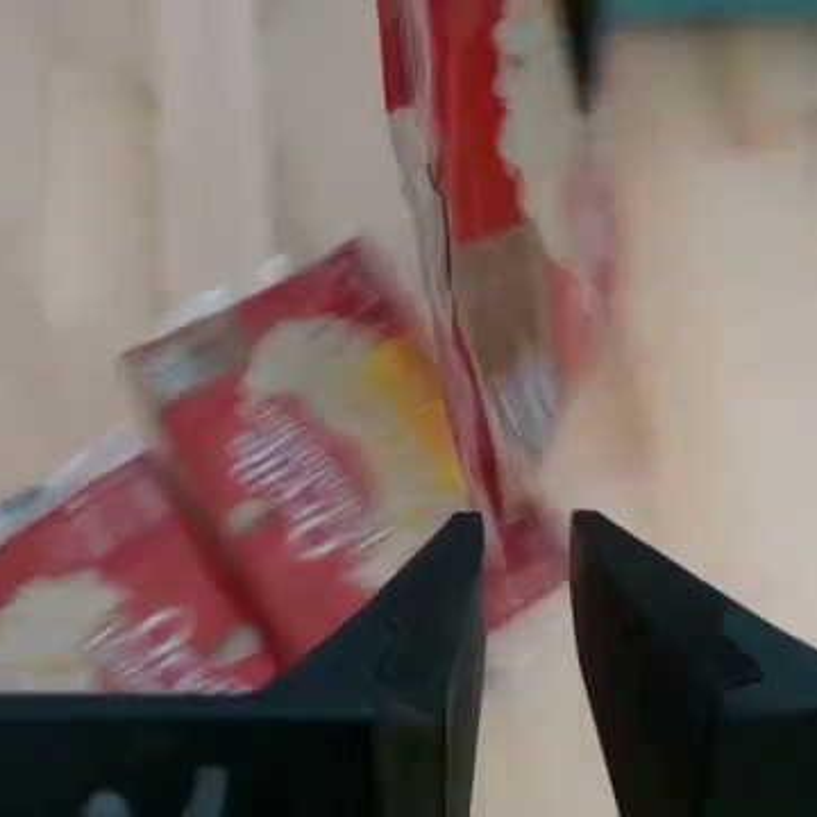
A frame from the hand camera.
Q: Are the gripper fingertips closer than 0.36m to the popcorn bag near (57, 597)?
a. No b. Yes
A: b
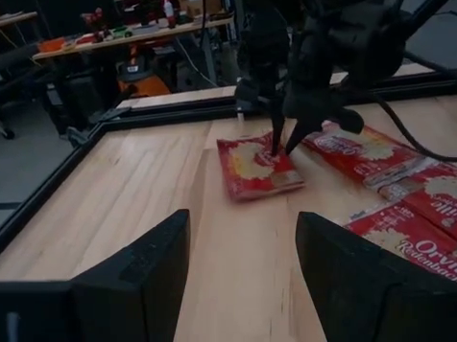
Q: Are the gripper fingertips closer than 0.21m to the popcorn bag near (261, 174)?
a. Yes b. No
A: b
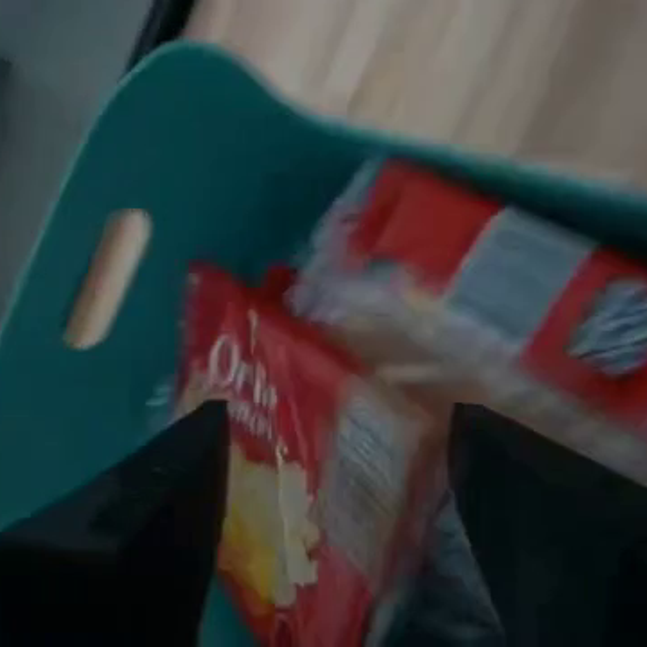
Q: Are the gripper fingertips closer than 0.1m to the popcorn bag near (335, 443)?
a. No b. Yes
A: b
